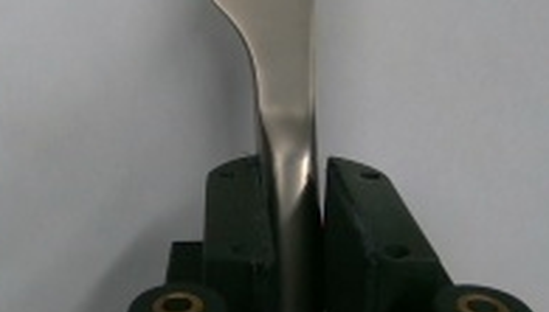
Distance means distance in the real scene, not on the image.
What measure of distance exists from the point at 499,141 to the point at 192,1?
79 millimetres

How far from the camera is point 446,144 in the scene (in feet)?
0.458

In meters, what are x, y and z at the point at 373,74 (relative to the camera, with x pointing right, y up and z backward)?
(0.023, 0.019, -0.146)

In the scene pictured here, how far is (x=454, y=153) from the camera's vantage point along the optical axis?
0.456ft

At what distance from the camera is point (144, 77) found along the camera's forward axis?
139mm

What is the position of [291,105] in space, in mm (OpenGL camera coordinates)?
(3, 8, -101)

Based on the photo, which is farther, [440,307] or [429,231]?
[429,231]

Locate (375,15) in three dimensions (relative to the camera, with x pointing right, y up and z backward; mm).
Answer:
(25, 35, -154)

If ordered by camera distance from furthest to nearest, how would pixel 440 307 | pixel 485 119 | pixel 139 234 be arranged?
pixel 485 119 → pixel 139 234 → pixel 440 307

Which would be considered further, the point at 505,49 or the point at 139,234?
the point at 505,49

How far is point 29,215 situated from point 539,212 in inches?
4.25

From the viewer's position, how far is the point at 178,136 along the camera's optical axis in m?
0.133

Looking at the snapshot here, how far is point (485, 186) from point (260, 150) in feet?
0.199

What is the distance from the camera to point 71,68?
13.8 centimetres

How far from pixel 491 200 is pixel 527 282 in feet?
0.061

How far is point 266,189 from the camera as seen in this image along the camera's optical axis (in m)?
0.098

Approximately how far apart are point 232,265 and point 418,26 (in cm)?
9.9

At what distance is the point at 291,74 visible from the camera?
102 millimetres

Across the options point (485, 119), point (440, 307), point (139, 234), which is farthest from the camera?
point (485, 119)

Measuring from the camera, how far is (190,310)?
0.067 metres

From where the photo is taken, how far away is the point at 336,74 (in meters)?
0.145

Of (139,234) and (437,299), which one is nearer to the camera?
(437,299)

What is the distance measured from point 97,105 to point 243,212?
0.204 ft
